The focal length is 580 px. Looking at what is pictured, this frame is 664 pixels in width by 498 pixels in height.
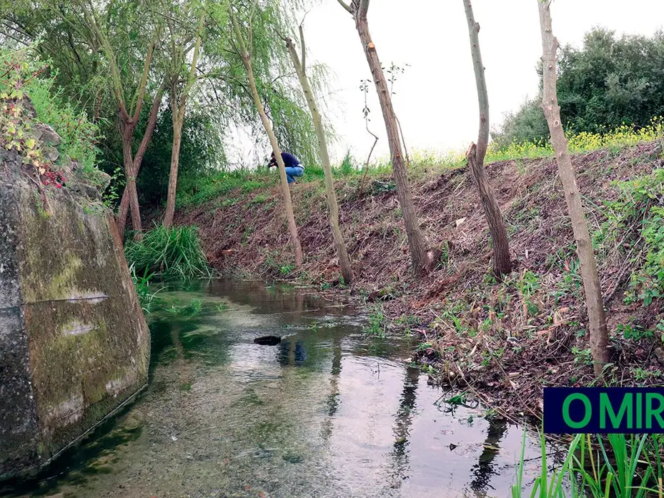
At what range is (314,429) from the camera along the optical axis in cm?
396

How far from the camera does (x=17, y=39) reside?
12919 mm

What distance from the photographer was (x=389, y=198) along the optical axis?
1275 centimetres

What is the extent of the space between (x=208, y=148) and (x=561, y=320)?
15.5m

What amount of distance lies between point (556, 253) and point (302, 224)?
8.60 meters

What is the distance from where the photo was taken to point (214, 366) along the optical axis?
5542 millimetres

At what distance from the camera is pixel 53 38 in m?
14.9

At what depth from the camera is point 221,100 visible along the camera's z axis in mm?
17299

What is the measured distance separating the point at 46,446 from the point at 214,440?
97 cm

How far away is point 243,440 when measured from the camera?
3755 millimetres

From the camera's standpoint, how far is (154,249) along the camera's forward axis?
44.5 feet

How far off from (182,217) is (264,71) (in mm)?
5487

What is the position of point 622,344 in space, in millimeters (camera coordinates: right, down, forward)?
(2064, 675, 4000)

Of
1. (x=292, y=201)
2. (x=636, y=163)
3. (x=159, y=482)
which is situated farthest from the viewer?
(x=292, y=201)

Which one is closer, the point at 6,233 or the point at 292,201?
the point at 6,233

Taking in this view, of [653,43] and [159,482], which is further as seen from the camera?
[653,43]

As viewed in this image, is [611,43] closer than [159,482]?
No

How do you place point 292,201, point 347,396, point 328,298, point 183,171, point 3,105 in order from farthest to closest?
point 183,171
point 292,201
point 328,298
point 347,396
point 3,105

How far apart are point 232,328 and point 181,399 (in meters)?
2.80

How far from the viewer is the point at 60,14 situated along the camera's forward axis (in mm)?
13429

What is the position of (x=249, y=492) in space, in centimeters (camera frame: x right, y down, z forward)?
(-44, 129, 308)

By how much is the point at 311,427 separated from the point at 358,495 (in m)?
1.01

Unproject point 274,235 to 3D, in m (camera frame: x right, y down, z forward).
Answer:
(-1.44, -0.34, 14.52)
